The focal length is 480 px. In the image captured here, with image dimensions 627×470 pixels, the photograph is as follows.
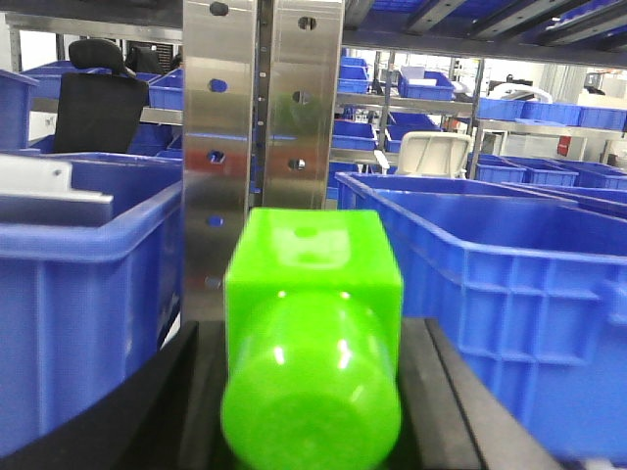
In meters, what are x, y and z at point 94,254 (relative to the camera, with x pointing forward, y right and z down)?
(0.245, -0.105, 0.020)

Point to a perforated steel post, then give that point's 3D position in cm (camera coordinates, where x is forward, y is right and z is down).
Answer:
[263,127], at (33.2, -2.7, -5.9)

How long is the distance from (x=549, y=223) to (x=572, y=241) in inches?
2.27

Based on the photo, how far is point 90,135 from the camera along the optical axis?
7.471 feet

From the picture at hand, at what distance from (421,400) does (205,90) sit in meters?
0.26

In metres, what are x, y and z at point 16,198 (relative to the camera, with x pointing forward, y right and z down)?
(0.258, -0.151, -0.008)

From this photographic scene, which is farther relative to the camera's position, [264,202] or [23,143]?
[23,143]

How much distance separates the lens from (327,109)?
12.70 inches

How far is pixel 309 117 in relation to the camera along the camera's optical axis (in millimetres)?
322

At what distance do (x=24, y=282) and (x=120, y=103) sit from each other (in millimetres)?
2256

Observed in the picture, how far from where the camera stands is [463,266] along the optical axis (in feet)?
1.05

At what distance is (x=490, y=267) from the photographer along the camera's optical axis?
1.046 ft

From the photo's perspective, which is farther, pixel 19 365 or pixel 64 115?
pixel 64 115

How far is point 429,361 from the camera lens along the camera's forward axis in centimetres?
9.1

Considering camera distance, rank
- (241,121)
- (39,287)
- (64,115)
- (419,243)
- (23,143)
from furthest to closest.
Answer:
(64,115), (23,143), (419,243), (241,121), (39,287)

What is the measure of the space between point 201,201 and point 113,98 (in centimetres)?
221.2

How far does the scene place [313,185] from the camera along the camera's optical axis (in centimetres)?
33.8

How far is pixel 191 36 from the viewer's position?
297 mm
